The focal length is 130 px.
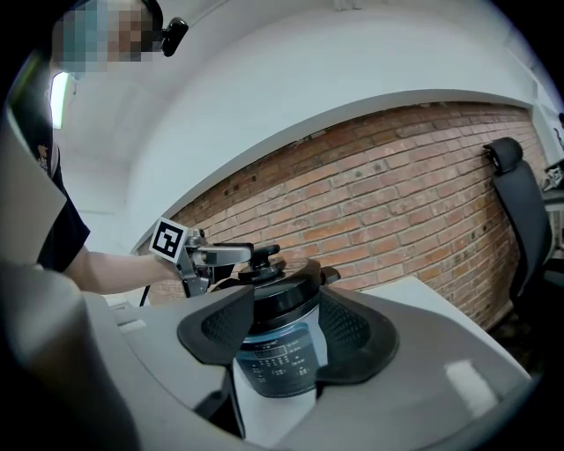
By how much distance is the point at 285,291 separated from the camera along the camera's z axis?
0.17 meters

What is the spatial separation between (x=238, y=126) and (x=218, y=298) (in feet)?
2.22

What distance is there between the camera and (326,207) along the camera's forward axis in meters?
0.52

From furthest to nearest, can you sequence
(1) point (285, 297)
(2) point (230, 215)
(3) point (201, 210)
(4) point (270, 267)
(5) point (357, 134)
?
(3) point (201, 210)
(2) point (230, 215)
(5) point (357, 134)
(4) point (270, 267)
(1) point (285, 297)

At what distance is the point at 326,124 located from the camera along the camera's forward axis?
45.4 cm

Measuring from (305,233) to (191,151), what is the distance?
0.79 metres

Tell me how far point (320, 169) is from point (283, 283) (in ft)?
1.61

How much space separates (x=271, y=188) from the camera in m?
0.61

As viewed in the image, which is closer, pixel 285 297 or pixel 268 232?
pixel 285 297

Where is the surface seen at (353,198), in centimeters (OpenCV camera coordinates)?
(27.7, -9.7, 48.3)

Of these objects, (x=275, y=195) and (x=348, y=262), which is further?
(x=275, y=195)

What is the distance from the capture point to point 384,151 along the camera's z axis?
16.89 inches

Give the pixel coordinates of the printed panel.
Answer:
[275, 356]

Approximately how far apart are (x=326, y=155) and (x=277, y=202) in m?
0.30

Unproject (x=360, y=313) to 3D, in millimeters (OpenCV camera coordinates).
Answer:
(44, 51, 61)

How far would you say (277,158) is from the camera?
0.60m

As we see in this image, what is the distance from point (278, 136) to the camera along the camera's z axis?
472 mm

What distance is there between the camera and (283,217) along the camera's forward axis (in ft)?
1.92
